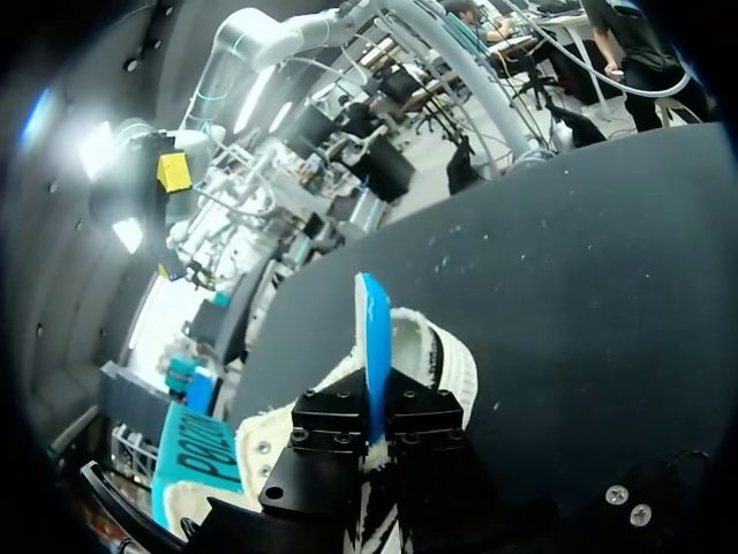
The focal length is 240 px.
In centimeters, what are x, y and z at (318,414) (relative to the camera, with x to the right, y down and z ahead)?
(-1.9, 4.4, 7.3)

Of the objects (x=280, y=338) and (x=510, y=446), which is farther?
(x=280, y=338)

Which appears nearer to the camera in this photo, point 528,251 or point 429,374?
point 429,374

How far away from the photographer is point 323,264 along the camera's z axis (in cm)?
46.3

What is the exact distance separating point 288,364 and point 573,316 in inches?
14.37

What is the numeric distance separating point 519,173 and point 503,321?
0.516 feet

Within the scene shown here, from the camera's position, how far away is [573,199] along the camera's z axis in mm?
137

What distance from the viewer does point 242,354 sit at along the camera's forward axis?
1.07 meters

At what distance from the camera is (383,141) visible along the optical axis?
204.5 cm

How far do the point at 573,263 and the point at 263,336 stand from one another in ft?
1.94

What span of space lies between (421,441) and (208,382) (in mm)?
1460

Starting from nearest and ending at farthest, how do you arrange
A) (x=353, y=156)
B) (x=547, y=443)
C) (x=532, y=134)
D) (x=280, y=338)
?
(x=547, y=443)
(x=280, y=338)
(x=532, y=134)
(x=353, y=156)

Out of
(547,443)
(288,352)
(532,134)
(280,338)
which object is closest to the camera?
(547,443)

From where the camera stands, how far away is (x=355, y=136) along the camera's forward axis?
3.55 m

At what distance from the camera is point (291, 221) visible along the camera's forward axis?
146.95 inches

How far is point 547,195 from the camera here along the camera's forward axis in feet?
0.53

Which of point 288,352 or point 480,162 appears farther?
point 480,162

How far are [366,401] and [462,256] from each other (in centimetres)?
15.9

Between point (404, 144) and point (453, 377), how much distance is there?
3.64 meters

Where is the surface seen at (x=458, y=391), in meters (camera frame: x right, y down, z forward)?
(0.046, 0.061, 0.122)

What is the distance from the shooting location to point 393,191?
215.4 centimetres

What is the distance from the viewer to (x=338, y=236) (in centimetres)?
237.5

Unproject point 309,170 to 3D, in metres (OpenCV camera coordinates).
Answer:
(-0.675, -1.157, 2.235)
